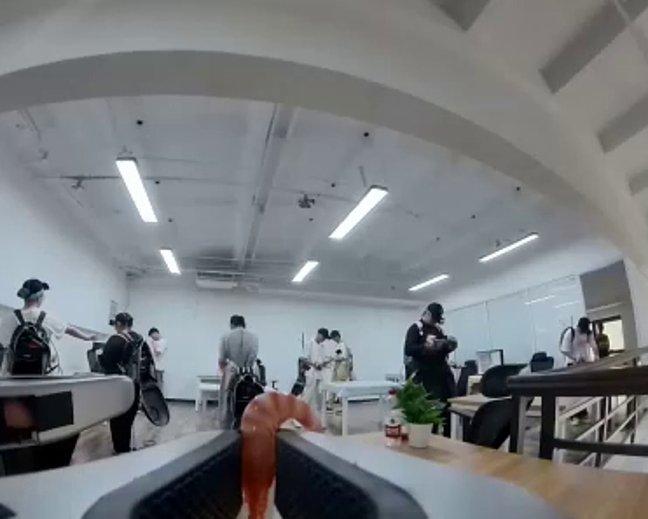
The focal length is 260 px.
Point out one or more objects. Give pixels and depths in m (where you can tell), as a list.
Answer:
- small potted plant (416, 409): 0.940 m
- orange-pink shrimp (255, 463)

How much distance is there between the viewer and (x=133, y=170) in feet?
6.873

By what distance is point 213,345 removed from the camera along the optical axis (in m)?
5.338

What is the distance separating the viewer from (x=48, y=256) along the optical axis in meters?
2.420

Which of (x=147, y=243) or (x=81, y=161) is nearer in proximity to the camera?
(x=81, y=161)

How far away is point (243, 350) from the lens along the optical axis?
2511mm

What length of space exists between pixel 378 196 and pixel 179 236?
362.9 cm

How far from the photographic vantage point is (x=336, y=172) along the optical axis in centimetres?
379.9

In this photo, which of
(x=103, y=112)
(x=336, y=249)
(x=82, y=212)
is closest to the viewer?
(x=103, y=112)

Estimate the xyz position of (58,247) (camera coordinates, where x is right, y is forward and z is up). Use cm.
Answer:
(-377.7, 266.0, 33.7)

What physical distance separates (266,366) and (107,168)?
4.987 meters

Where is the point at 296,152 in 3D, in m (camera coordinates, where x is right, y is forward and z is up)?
(-0.324, 3.363, 1.380)

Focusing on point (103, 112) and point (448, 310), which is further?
point (448, 310)

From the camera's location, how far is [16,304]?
5.633 feet

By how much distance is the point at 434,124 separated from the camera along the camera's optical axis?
1254 millimetres

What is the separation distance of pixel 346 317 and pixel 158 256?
15.560ft

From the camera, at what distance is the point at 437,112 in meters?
1.186

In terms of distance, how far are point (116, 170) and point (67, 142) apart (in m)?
0.714
